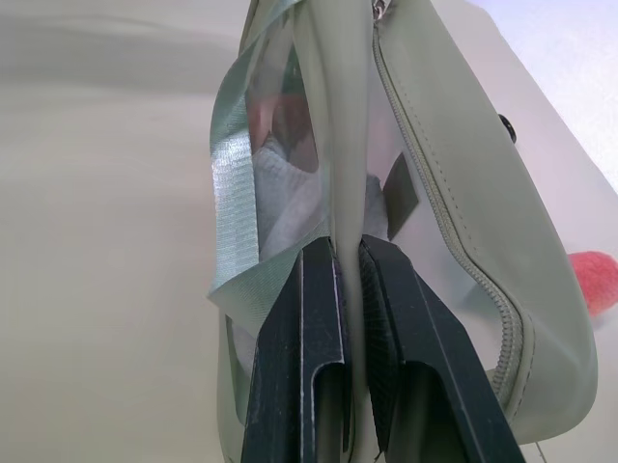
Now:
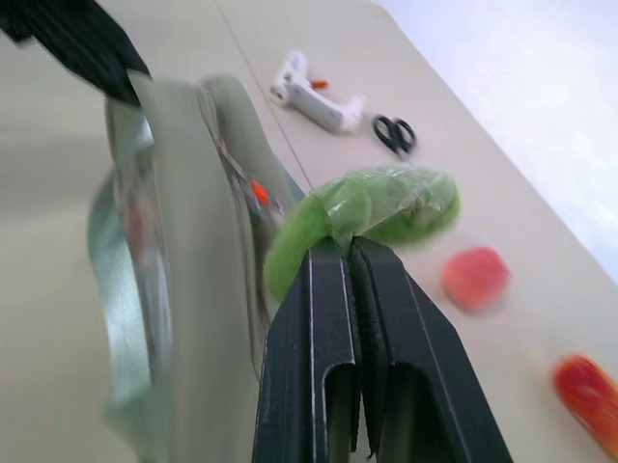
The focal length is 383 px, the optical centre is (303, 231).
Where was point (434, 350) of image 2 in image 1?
on the gripper
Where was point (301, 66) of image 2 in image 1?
hidden
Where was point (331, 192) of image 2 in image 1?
moved
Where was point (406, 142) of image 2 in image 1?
hidden
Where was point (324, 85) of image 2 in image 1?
hidden
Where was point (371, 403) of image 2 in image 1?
on the gripper
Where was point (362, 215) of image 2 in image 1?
moved
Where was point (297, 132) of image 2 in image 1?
hidden
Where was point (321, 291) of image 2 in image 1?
on the gripper
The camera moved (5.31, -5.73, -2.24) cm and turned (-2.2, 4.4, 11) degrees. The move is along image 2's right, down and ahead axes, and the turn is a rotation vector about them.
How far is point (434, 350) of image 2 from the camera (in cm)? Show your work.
In image 1: it moves with the camera, so can't triangulate
Depth by eye: about 6.0 cm
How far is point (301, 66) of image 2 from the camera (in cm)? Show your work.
In image 1: hidden, so can't triangulate
Depth by eye: about 51.8 cm
